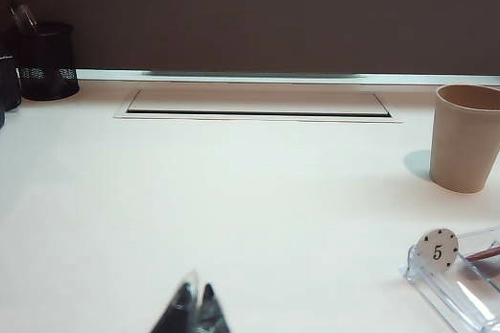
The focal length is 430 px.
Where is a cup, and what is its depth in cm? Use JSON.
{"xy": [473, 115], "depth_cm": 39.6}
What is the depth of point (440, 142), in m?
0.435
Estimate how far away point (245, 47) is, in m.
0.696
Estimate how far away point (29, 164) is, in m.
0.484
